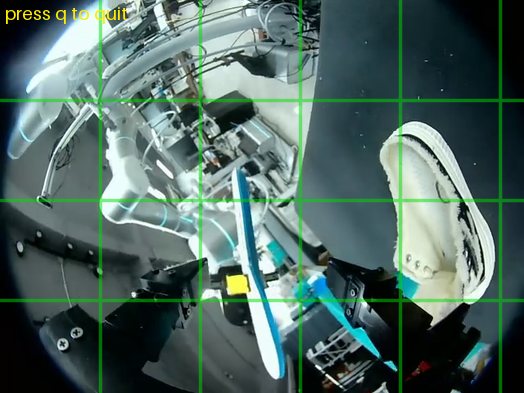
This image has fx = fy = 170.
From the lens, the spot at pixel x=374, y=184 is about 0.8 feet away.
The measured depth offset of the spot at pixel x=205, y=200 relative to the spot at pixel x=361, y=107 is 5.4 feet.
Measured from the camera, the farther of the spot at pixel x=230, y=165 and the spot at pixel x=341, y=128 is the spot at pixel x=230, y=165.
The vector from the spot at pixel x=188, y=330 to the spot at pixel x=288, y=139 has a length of 11.9 feet.
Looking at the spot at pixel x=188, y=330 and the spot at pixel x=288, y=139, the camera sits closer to the spot at pixel x=288, y=139.
